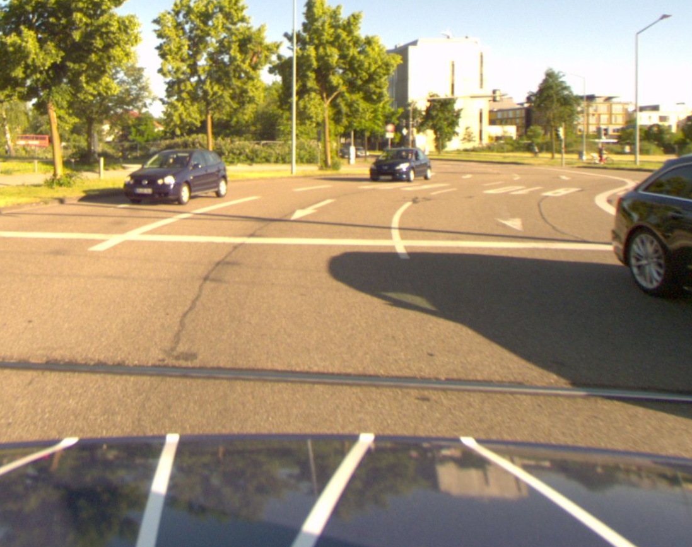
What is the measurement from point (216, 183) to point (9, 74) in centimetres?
850

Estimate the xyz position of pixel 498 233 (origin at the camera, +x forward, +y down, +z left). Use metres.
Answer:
(13.00, -0.87, -2.87)

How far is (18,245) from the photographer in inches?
346

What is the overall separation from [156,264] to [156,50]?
22021 millimetres

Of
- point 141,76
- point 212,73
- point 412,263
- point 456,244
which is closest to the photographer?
point 412,263

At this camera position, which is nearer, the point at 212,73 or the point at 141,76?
the point at 212,73

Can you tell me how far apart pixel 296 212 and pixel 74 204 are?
6.20m

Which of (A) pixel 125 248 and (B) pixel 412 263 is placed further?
(B) pixel 412 263

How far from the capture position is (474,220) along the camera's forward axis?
50.1ft

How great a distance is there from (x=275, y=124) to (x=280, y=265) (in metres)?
43.9

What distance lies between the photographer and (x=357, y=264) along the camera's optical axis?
9.11 metres

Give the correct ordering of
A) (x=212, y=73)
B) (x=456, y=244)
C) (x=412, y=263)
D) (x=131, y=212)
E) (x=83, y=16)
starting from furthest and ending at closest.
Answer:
(x=212, y=73)
(x=83, y=16)
(x=131, y=212)
(x=456, y=244)
(x=412, y=263)

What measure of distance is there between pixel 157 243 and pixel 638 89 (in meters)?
45.6

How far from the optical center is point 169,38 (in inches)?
964

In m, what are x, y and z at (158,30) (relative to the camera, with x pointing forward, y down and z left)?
(25.11, -11.45, 8.72)

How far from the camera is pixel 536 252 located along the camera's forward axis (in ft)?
35.8

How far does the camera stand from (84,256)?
318 inches

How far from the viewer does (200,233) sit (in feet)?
38.5

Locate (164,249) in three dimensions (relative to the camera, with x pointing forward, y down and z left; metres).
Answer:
(8.79, -0.29, 2.80)

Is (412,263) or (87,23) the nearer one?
(412,263)

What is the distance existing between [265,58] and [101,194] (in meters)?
11.2

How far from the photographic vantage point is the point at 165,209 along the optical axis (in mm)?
14239

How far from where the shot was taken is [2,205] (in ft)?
41.3
